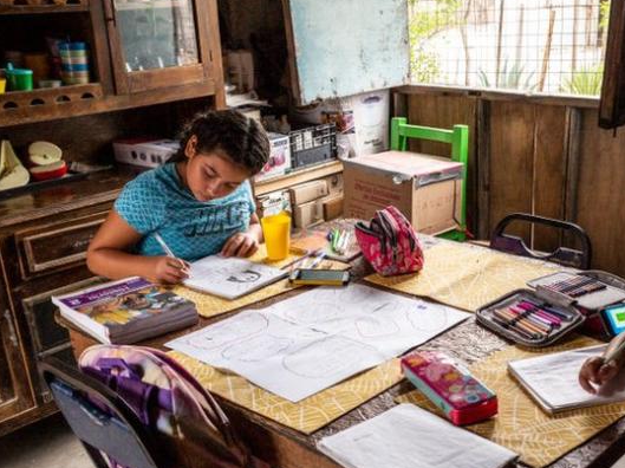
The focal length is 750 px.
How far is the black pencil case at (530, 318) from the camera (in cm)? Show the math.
Edge pixels: (476, 312), (585, 317)
True size ~ 24.9 cm
Size in pixels = sqrt((585 - 476)**2 + (317 - 312)**2) = 109 px
Depth = focal length * true size / size in pixels = 750 * 24.9 / 109 = 171.3 cm
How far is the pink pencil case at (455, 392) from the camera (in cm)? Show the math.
Edge pixels: (410, 353), (487, 421)
True size ~ 18.8 cm
Size in pixels = sqrt((487 - 410)**2 + (421 - 353)**2) = 103 px
Depth = focal length * true size / size in pixels = 750 * 18.8 / 103 = 136.9 cm
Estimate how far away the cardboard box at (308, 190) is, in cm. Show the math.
Edge pixels: (292, 197), (329, 185)
True size ~ 19.6 cm
Size in pixels = sqrt((329 - 292)**2 + (197 - 185)**2) = 39 px
Depth = focal length * true size / size in pixels = 750 * 19.6 / 39 = 376.9 cm
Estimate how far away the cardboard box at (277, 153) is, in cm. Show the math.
Edge pixels: (278, 132), (267, 180)
True size ~ 22.6 cm
Size in pixels = sqrt((278 - 267)**2 + (180 - 132)**2) = 49 px
Depth = focal length * true size / size in pixels = 750 * 22.6 / 49 = 345.9 cm
